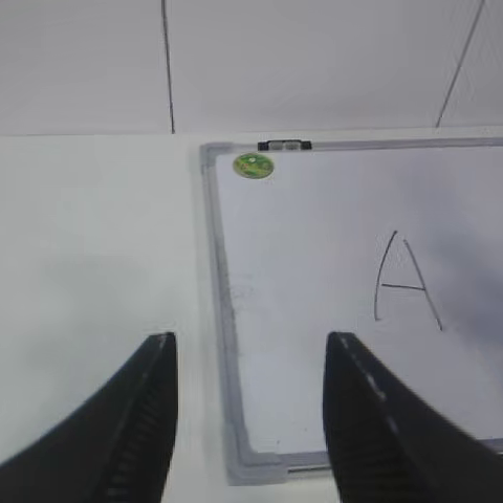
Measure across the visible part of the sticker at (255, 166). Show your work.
Physical size ~ 5.2 cm
Edge pixels: (234, 166), (272, 166)
Apparent size = 272 - 234 = 38 px
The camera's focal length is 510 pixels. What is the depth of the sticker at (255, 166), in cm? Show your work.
Depth = focal length * physical size / apparent size = 510 * 5.2 / 38 = 69.8 cm
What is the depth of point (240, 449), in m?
0.429
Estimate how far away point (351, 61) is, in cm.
70.6
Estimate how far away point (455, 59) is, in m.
0.720
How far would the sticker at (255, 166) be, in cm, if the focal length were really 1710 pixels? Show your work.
Depth = focal length * physical size / apparent size = 1710 * 5.2 / 38 = 234.0 cm
